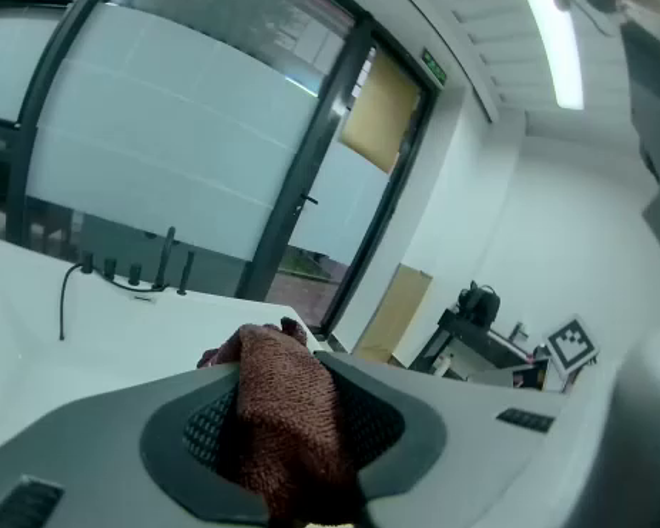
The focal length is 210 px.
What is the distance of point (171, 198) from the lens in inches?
37.42

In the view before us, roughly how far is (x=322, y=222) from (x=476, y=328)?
1325 millimetres

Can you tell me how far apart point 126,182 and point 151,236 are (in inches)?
13.52

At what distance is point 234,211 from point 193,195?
26.1 centimetres

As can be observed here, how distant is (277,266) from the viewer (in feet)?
4.772

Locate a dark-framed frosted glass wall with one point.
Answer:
(173, 135)

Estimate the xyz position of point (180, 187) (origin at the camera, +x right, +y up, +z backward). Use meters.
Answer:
(-0.806, 0.428, -0.954)

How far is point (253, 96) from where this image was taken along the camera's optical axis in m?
0.960

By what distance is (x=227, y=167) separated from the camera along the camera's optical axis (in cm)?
105.4

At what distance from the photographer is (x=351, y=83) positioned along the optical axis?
1.175 metres

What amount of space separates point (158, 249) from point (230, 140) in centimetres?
77.7

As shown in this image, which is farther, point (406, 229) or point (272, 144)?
point (406, 229)

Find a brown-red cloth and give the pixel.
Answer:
(282,412)

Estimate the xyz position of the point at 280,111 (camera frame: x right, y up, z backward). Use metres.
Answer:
(-0.262, 0.903, -1.077)

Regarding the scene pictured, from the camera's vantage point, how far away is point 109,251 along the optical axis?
0.845 meters

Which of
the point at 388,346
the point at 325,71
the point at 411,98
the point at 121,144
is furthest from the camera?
the point at 388,346

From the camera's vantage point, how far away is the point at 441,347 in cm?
185.6

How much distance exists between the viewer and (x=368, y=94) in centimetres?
128.4

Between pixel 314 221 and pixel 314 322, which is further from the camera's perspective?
pixel 314 322
